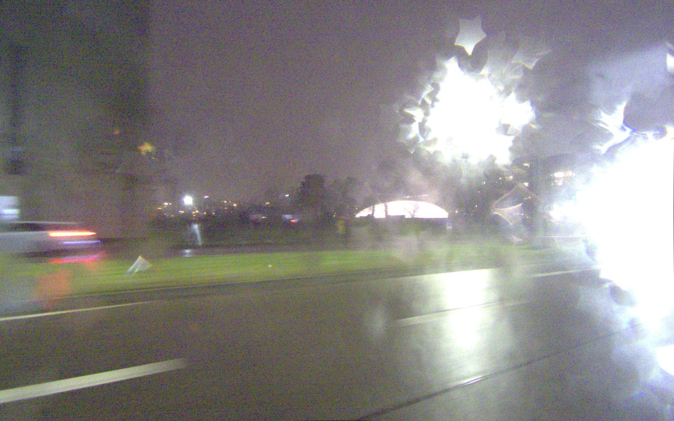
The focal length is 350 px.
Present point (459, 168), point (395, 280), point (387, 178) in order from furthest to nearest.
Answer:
point (459, 168) > point (387, 178) > point (395, 280)

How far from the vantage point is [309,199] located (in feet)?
80.0

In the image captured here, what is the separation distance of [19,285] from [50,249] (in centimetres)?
1017

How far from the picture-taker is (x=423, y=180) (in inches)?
1161

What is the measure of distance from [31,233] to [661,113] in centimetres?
2320

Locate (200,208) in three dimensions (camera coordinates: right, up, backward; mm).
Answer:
(-12864, 442, -31956)

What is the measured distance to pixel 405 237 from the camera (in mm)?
27163

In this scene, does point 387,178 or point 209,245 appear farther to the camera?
point 387,178

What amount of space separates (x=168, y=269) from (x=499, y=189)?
108 ft

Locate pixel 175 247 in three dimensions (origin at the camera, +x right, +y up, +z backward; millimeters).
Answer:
(-8827, -1777, -18611)

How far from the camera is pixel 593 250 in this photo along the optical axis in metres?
14.0

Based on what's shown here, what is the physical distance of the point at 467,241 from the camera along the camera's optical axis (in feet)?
54.0

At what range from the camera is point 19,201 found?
21.7 m

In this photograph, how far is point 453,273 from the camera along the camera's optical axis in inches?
352

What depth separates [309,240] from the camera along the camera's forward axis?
2283cm

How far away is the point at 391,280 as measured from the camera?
794cm

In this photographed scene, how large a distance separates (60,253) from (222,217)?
33.2 m

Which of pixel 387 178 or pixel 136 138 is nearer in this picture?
pixel 136 138

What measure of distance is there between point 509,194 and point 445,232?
728cm

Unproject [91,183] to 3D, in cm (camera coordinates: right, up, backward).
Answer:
(-1693, 194, -2363)

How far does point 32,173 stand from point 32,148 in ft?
5.07

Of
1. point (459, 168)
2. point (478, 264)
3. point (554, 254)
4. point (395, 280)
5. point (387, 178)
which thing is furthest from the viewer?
point (459, 168)

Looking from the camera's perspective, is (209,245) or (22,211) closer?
(209,245)
